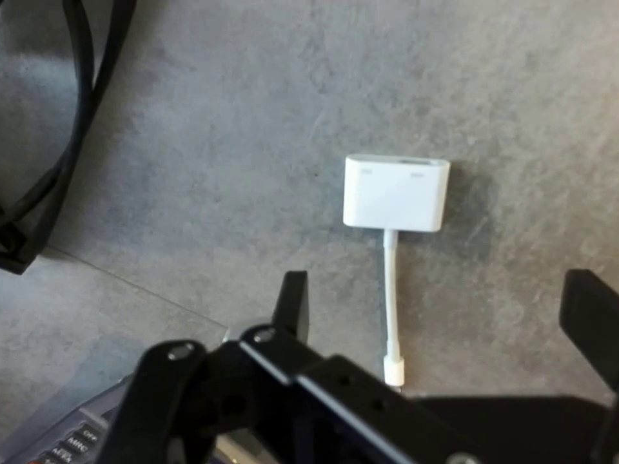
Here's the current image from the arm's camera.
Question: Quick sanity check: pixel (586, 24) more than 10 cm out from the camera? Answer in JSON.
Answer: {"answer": true}

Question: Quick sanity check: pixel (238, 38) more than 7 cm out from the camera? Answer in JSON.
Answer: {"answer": true}

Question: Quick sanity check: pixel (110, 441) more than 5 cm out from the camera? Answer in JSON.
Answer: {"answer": true}

